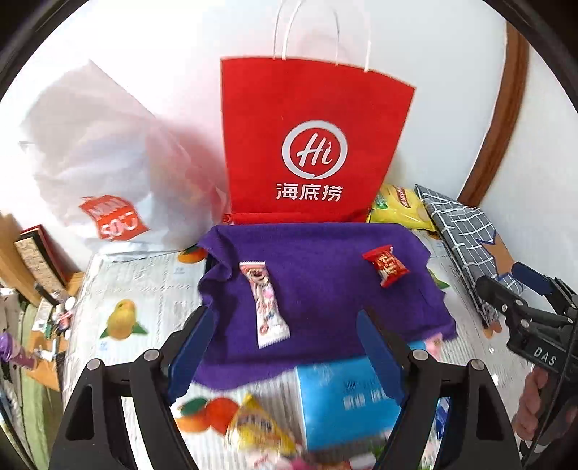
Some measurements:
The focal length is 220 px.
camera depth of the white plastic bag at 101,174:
6.6in
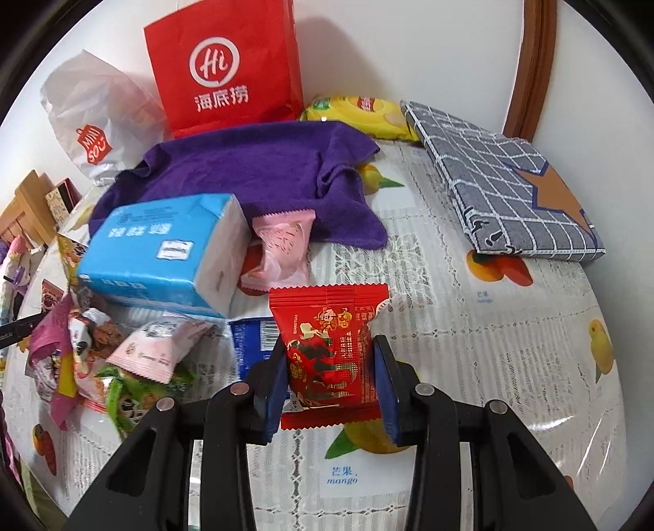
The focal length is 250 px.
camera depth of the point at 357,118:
12.9in
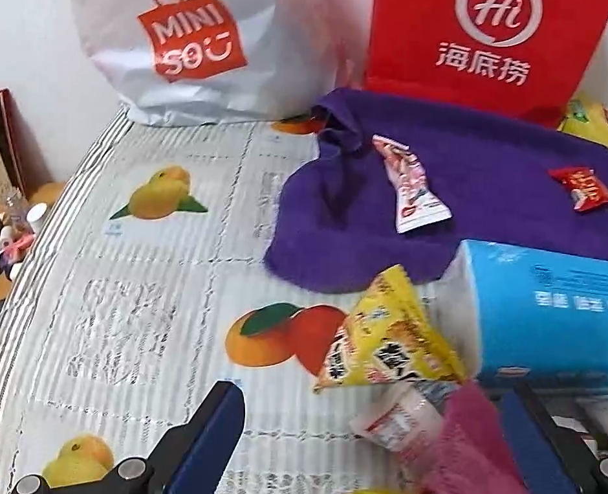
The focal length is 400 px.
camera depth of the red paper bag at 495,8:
11.6in
